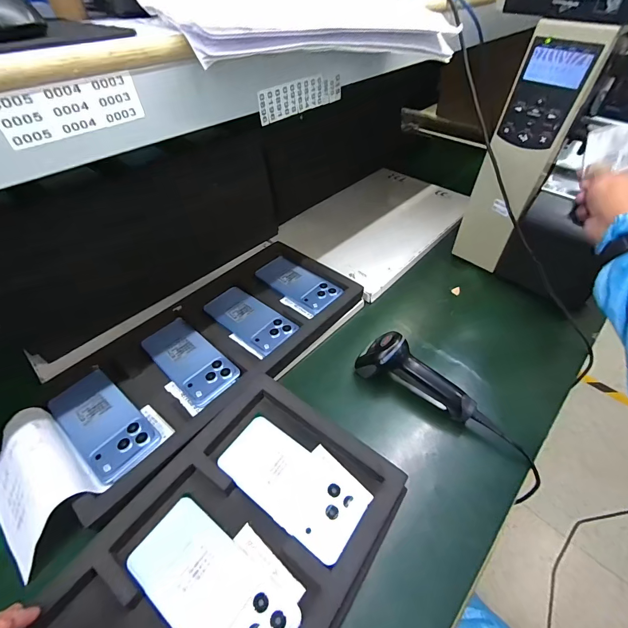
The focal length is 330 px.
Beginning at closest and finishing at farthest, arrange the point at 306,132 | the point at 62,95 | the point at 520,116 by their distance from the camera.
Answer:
the point at 62,95 → the point at 520,116 → the point at 306,132

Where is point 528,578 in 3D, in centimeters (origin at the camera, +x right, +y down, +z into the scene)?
(53.3, 65.8, 82.7)

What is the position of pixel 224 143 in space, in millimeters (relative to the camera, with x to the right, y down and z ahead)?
(-200, -379, 740)

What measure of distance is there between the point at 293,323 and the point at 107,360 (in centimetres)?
26.9

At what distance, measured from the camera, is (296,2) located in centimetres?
36.8

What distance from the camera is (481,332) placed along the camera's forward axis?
601 mm

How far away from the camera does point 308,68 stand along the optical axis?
33.7 centimetres

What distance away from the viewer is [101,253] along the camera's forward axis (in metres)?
0.62

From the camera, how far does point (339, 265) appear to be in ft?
2.15

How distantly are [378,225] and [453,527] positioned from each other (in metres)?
0.55

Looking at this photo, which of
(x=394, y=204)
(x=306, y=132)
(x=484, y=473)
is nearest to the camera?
(x=484, y=473)

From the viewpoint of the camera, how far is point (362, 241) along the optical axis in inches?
27.41

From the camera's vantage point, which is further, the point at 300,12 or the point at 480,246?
the point at 480,246

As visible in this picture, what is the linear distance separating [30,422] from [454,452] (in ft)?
1.72

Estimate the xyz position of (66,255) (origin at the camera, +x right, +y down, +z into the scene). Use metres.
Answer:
(-0.429, -0.102, 0.576)

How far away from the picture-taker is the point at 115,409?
16.74 inches

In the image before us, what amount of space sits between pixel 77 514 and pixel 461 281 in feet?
2.18

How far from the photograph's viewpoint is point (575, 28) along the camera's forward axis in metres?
0.40

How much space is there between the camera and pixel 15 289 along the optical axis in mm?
502

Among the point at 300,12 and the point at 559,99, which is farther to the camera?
the point at 559,99

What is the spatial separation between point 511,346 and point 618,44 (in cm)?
42.2

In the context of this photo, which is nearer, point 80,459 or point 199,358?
point 80,459

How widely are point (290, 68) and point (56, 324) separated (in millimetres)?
528
